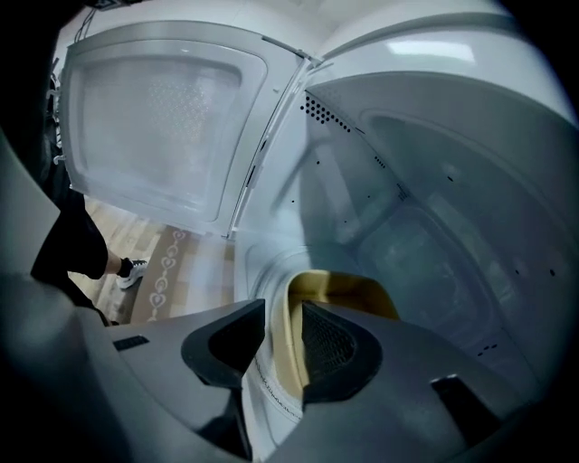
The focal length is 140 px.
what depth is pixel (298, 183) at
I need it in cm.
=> 18 cm
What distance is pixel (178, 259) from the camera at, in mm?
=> 152 mm
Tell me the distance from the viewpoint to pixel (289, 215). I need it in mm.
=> 214 mm
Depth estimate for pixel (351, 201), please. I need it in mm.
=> 216 mm
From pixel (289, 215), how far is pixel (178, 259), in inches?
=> 7 in
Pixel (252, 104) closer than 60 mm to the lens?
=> No
